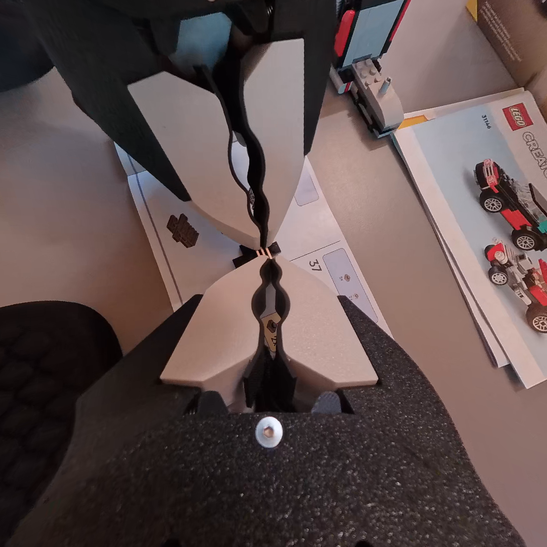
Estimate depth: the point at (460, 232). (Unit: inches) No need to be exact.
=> 7in
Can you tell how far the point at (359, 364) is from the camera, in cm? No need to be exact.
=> 7cm
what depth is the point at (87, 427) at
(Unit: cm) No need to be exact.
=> 5cm
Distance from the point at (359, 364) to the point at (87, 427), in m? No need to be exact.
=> 0.07m
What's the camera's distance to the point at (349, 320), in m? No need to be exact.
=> 0.08m
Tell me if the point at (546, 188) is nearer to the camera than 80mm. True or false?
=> false
